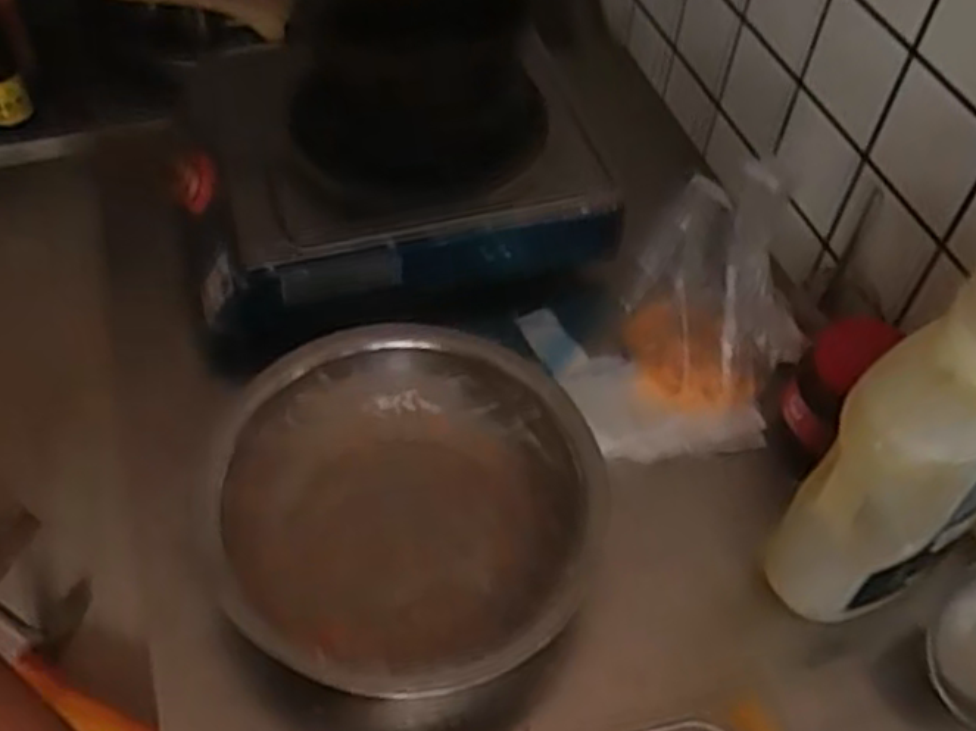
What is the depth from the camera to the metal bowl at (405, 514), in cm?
71.6
